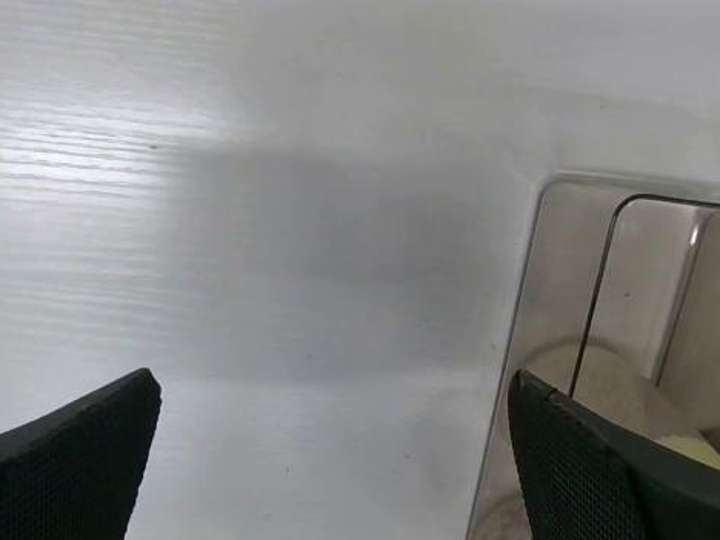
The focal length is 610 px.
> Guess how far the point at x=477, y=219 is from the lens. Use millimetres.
251 mm
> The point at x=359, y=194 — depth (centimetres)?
24.1 cm
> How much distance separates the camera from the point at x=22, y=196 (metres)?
0.222 m
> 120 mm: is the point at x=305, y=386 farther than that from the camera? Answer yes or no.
yes
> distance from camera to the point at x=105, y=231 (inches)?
9.0 in
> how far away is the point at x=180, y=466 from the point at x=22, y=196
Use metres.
0.127 m
